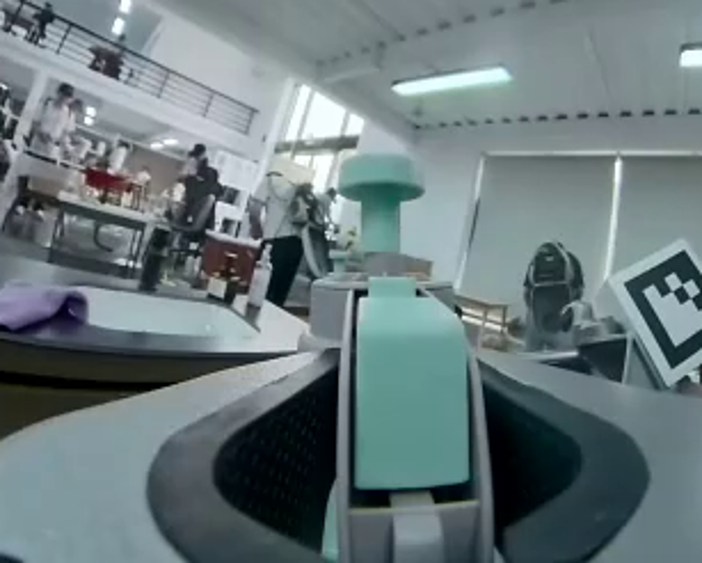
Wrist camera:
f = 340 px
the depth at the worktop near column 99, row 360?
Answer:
About 0.53 metres.
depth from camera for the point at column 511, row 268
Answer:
Roughly 4.10 metres.
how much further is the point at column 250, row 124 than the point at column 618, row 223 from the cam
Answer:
by 3.28 metres
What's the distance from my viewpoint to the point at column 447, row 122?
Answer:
I'd estimate 4.38 metres.
